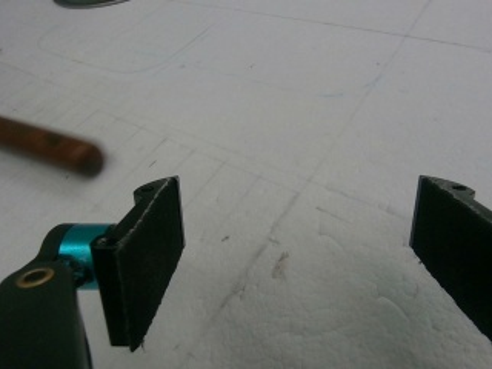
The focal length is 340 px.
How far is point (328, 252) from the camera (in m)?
0.121
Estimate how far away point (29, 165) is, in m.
0.177
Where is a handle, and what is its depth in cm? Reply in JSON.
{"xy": [20, 139], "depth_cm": 17.3}
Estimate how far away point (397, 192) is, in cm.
13.2
